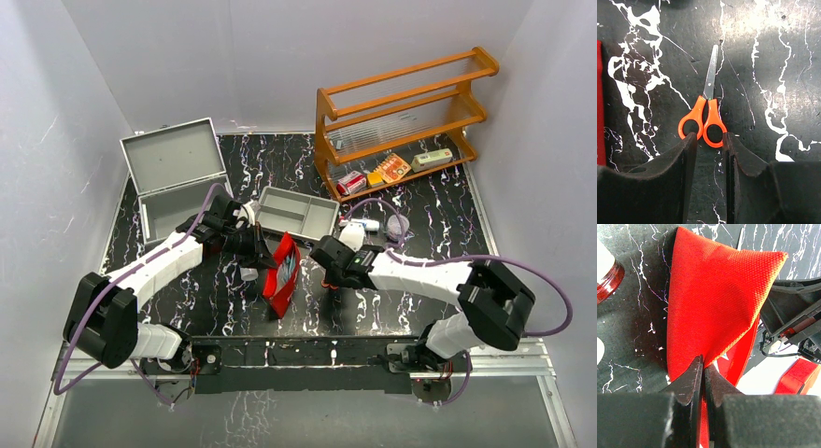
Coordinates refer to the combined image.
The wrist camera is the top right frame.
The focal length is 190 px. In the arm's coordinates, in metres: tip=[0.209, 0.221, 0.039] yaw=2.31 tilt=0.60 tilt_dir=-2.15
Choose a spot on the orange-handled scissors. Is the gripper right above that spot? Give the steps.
Orange-handled scissors: pixel (713, 112)
Spot straight below the gripper: (714, 125)
Error right in the picture ≈ -0.002 m
Error up in the picture ≈ 0.013 m
Picture right, in the arm's axes = (cos(yaw), sin(yaw)) = (cos(2.31), sin(2.31)) = (-0.674, 0.739)
Picture up, in the arm's axes = (-sin(yaw), cos(yaw)) = (-0.739, -0.674)
Move = error right × picture right + error up × picture up = -0.002 × (-0.674, 0.739) + 0.013 × (-0.739, -0.674) = (-0.008, -0.010) m
New position = tip + move = (0.209, 0.221) + (-0.008, -0.010) = (0.201, 0.211) m
Length of the move = √((-0.008)² + (-0.010)²) = 0.013 m
Lined up (within 0.02 m)? 0.013 < 0.02, so yes
